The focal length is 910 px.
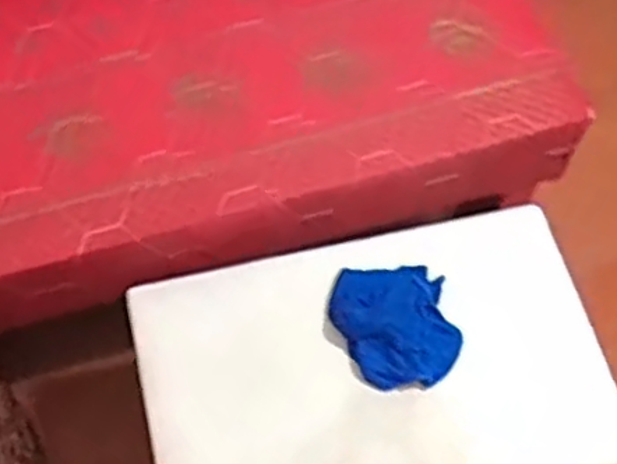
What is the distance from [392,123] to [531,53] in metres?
0.204

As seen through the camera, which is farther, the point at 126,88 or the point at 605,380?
the point at 126,88

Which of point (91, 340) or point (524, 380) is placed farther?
point (91, 340)

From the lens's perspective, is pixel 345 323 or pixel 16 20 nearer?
pixel 345 323

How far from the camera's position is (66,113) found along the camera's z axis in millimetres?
1058

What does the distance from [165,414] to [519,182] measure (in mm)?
490

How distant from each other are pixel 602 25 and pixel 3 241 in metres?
1.077

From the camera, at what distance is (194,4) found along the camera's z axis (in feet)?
3.617

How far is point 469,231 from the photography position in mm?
1044

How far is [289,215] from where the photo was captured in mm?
1010

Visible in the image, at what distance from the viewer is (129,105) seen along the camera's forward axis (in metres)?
1.069

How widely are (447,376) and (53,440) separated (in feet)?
1.861

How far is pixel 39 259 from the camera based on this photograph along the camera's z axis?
93.6 centimetres

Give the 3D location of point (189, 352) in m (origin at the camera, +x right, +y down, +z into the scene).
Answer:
(-0.127, 0.128, 0.961)

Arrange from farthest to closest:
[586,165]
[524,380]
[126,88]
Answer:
[586,165], [126,88], [524,380]

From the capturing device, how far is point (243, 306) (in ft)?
3.250

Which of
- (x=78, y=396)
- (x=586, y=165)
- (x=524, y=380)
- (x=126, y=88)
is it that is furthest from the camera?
(x=586, y=165)

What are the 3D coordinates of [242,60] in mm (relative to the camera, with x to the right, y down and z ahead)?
(-80, -206, 1105)

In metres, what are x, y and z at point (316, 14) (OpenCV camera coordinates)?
(0.009, -0.263, 1.117)

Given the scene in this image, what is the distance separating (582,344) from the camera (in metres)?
0.993

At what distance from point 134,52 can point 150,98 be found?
5.9 cm

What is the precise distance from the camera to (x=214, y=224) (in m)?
0.996

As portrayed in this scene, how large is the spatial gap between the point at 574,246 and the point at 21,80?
3.067 ft
